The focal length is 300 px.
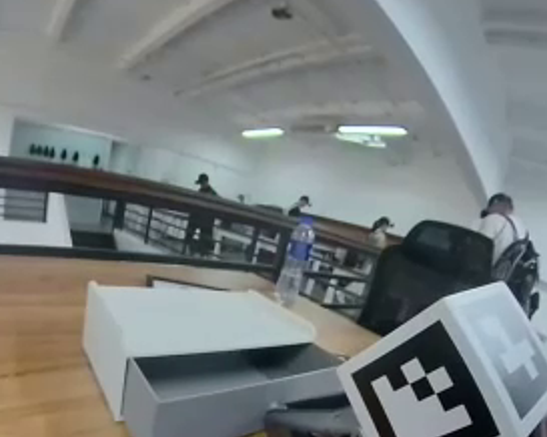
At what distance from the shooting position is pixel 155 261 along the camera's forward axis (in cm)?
93.0

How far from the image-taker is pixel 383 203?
5600mm

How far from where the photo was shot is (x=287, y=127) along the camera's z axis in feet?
20.37

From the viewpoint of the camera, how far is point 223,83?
5.71 metres

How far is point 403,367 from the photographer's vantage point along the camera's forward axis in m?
0.12

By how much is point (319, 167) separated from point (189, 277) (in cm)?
570.6

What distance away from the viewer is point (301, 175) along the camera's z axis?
6350mm

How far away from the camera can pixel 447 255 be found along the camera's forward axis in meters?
1.08

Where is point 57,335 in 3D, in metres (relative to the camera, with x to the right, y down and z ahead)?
(-0.258, 0.127, 0.284)

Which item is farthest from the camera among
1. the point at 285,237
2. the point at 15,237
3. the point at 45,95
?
the point at 45,95

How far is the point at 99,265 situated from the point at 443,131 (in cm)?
298.7

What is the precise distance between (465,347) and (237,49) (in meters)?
5.32

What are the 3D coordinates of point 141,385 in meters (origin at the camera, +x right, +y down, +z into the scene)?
(-0.091, 0.114, 0.174)

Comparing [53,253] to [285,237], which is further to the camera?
[285,237]

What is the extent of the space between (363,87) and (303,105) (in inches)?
55.04

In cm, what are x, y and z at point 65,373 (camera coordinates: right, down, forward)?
(-20.2, 14.1, 22.1)

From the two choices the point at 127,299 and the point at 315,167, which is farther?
the point at 315,167

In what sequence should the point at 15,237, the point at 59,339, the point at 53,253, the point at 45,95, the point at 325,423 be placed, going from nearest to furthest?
the point at 325,423, the point at 59,339, the point at 53,253, the point at 15,237, the point at 45,95

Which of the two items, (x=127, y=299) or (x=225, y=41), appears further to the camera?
(x=225, y=41)

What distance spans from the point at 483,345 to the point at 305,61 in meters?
4.92

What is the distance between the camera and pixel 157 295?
12.58 inches

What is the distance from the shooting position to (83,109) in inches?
199.35

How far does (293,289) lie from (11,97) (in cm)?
605.8
